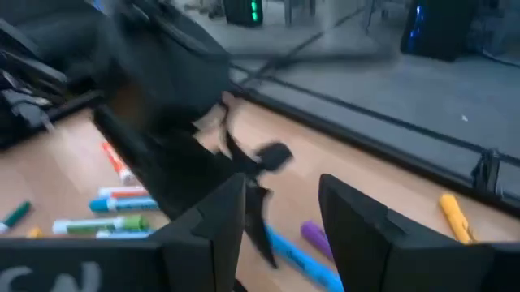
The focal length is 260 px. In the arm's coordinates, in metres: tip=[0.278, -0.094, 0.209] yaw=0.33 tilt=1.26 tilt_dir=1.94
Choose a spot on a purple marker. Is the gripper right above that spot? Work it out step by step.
Purple marker: pixel (313, 234)
Where the gripper would land: below the image
Error right in the image ~ 0.028 m
Error up in the image ~ 0.108 m
Image right, in the arm's axes = (cos(yaw), sin(yaw)) = (cos(0.33), sin(0.33)) = (0.946, 0.324)
Image up, in the arm's axes = (-sin(yaw), cos(yaw)) = (-0.324, 0.946)
Move = error right * image right + error up * image up = 0.028 * (0.946, 0.324) + 0.108 * (-0.324, 0.946) = (-0.009, 0.111) m
New position = tip + move = (0.278, -0.094) + (-0.009, 0.111) = (0.269, 0.017) m
Length of the move = sqrt((-0.009)**2 + 0.111**2) = 0.111 m
Lined up (within 0.02 m)? 0.111 >= 0.02, so no
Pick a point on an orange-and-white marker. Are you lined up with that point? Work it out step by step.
Orange-and-white marker: pixel (127, 182)
Where the gripper would land: below the image
Error right in the image ~ -0.249 m
Error up in the image ~ 0.217 m
Image right, in the arm's axes = (cos(yaw), sin(yaw)) = (cos(0.33), sin(0.33)) = (0.946, 0.324)
Image up, in the arm's axes = (-sin(yaw), cos(yaw)) = (-0.324, 0.946)
Move = error right * image right + error up * image up = -0.249 * (0.946, 0.324) + 0.217 * (-0.324, 0.946) = (-0.306, 0.125) m
New position = tip + move = (0.278, -0.094) + (-0.306, 0.125) = (-0.028, 0.031) m
Length of the move = sqrt((-0.306)**2 + 0.125**2) = 0.331 m
Lined up (within 0.02 m)? 0.331 >= 0.02, so no
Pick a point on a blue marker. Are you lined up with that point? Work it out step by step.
Blue marker: pixel (318, 272)
Where the gripper would land: below the image
Error right in the image ~ 0.028 m
Error up in the image ~ 0.062 m
Image right, in the arm's axes = (cos(yaw), sin(yaw)) = (cos(0.33), sin(0.33)) = (0.946, 0.324)
Image up, in the arm's axes = (-sin(yaw), cos(yaw)) = (-0.324, 0.946)
Move = error right * image right + error up * image up = 0.028 * (0.946, 0.324) + 0.062 * (-0.324, 0.946) = (0.006, 0.068) m
New position = tip + move = (0.278, -0.094) + (0.006, 0.068) = (0.284, -0.026) m
Length of the move = sqrt(0.006**2 + 0.068**2) = 0.068 m
Lined up (within 0.02 m)? 0.068 >= 0.02, so no
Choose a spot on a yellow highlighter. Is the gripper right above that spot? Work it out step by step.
Yellow highlighter: pixel (457, 220)
Where the gripper would land: below the image
Error right in the image ~ 0.205 m
Error up in the image ~ 0.118 m
Image right, in the arm's axes = (cos(yaw), sin(yaw)) = (cos(0.33), sin(0.33)) = (0.946, 0.324)
Image up, in the arm's axes = (-sin(yaw), cos(yaw)) = (-0.324, 0.946)
Move = error right * image right + error up * image up = 0.205 * (0.946, 0.324) + 0.118 * (-0.324, 0.946) = (0.156, 0.178) m
New position = tip + move = (0.278, -0.094) + (0.156, 0.178) = (0.434, 0.084) m
Length of the move = sqrt(0.156**2 + 0.178**2) = 0.237 m
Lined up (within 0.02 m)? 0.237 >= 0.02, so no
